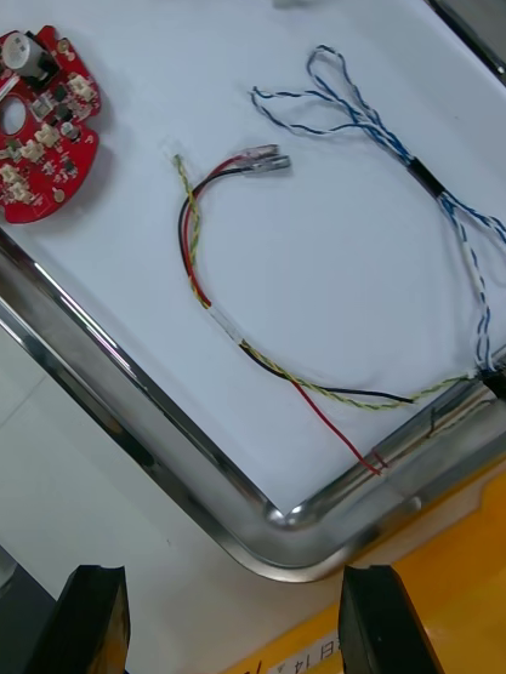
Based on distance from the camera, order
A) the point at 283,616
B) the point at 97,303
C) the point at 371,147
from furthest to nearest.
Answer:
the point at 283,616 → the point at 97,303 → the point at 371,147

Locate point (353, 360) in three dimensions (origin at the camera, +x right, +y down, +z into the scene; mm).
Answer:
(50, 12, 238)

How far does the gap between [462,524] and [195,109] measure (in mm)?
239

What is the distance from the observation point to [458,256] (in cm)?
22.0

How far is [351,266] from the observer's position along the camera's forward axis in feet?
0.75

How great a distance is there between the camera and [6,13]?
0.750 ft

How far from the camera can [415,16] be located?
202 millimetres

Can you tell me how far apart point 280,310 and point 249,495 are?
10.3 centimetres

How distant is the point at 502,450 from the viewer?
0.21m

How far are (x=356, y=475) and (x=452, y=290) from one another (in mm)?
104

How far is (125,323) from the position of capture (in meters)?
0.26

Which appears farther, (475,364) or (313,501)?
(313,501)

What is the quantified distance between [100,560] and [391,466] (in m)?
0.20

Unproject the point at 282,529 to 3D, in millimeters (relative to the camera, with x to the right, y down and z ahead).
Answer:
(16, 103, 254)

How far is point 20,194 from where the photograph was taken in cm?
23.1

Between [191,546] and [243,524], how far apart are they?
5.9cm

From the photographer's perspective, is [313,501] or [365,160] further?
[313,501]

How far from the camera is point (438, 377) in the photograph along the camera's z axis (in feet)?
0.77

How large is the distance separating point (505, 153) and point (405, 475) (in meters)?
0.15

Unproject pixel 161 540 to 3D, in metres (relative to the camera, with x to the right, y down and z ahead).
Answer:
(-0.056, 0.124, 0.287)

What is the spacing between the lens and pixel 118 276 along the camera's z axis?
25.0 cm

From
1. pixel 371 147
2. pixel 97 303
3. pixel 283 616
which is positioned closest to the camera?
pixel 371 147

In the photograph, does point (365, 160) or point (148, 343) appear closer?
point (365, 160)
